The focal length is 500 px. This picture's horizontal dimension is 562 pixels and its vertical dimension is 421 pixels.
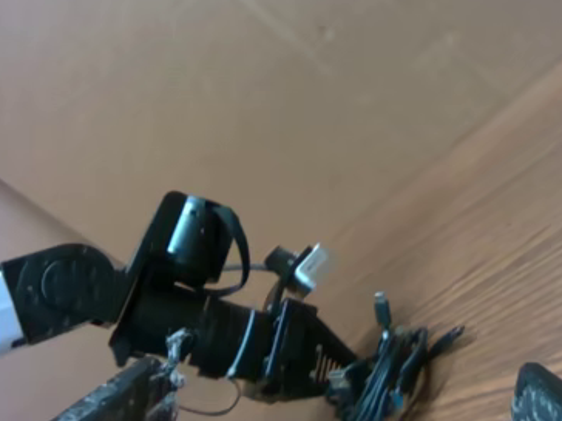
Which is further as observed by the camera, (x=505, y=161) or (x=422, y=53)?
(x=422, y=53)

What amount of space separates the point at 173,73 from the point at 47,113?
27.9 centimetres

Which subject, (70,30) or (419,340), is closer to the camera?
(419,340)

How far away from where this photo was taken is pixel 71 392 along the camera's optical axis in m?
0.984

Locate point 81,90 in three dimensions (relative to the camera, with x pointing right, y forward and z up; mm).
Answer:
(-307, 824, 188)

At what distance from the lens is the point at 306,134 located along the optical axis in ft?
2.366

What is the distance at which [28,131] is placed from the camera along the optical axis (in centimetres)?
93.7

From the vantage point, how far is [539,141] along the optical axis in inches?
17.92

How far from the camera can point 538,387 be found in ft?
0.261

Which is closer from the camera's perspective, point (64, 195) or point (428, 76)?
point (428, 76)

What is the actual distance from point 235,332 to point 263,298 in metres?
0.614

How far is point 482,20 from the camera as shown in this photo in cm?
53.0

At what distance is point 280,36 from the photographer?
0.636m

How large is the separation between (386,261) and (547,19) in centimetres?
32.5

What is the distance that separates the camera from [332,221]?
2.667ft

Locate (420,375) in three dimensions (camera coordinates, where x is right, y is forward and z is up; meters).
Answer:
(0.112, 0.390, -0.132)

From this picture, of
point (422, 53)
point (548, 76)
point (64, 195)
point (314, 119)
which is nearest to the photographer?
point (548, 76)

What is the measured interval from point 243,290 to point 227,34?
52.1 cm

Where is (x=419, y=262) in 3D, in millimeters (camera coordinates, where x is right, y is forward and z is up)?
(147, 518, -56)

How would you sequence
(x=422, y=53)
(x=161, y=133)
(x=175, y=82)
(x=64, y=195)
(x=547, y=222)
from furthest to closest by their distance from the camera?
(x=64, y=195), (x=161, y=133), (x=175, y=82), (x=422, y=53), (x=547, y=222)

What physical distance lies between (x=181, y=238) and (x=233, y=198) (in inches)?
17.97

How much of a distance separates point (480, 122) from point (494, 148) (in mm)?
88

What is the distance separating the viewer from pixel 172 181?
88.8cm
